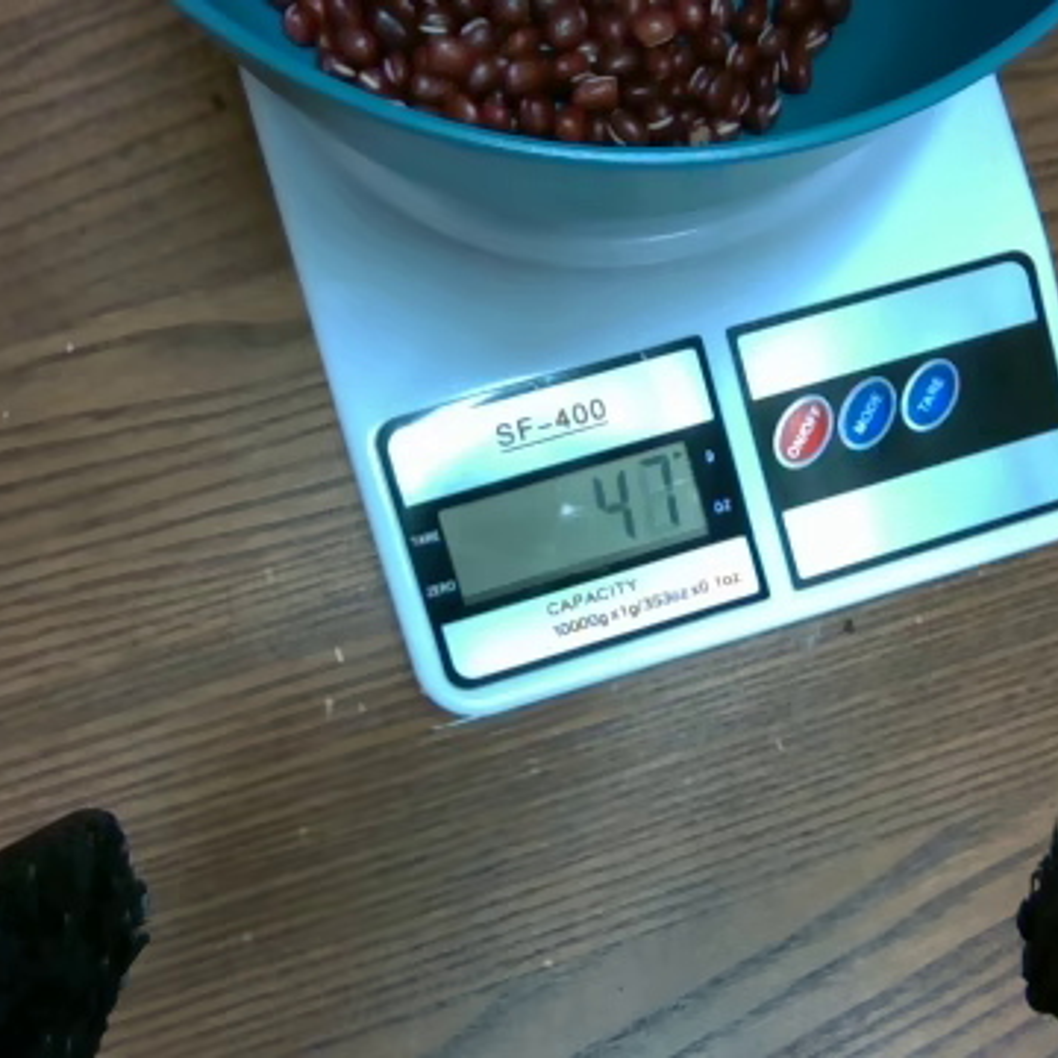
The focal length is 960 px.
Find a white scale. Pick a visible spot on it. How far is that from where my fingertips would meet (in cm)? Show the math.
Where the fingertips would meet: pixel (595, 868), depth ≈ 9.5 cm
White scale: pixel (715, 439), depth ≈ 19.7 cm
Ahead = object depth - fingertip depth = 19.7 - 9.5 = 10.2 cm
Right of the fingertips ≈ 2.4 cm
Down from the fingertips ≈ -5.2 cm
Total distance = sqrt(ahead^2 + right^2 + down^2) = sqrt(10.2^2 + 2.4^2 + (-5.2)^2) = 11.7 cm
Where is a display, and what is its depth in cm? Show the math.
Location: (606, 512)
Edges: (453, 558), (695, 487)
Size in the image = sqrt((695 - 453)^2 + (558 - 487)^2) = 252 px
Actual size ≈ 5.1 cm
Depth = focal length * actual size / size in the image = 960 * 5.1 / 252 = 19.4 cm
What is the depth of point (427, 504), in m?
0.19
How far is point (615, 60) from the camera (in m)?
0.18
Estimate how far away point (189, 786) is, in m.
0.20
